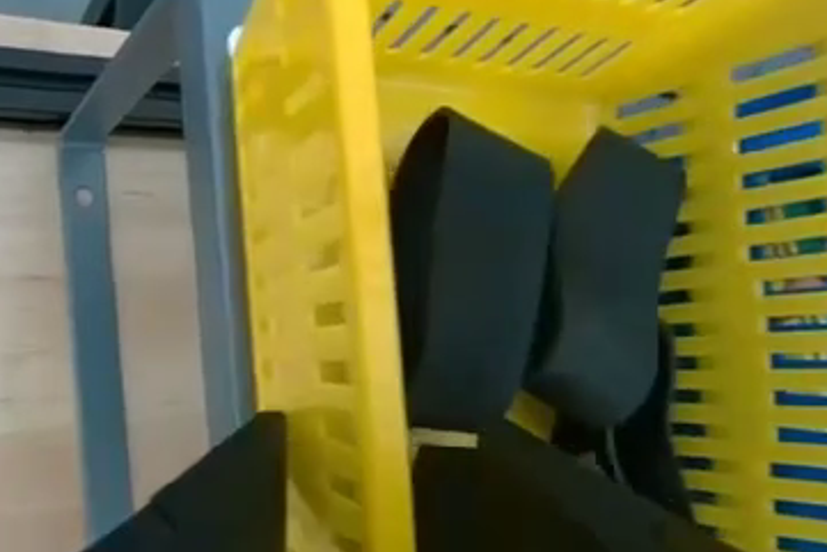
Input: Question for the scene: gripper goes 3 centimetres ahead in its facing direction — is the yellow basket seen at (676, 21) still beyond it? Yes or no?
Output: Yes.
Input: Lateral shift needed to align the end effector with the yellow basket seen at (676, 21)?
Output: 6.9 centimetres right.
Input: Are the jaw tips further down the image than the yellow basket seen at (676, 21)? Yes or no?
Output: Yes.
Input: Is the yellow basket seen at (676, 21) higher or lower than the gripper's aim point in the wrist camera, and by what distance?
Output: 6.1 centimetres up.
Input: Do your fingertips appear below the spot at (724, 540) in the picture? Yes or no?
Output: No.
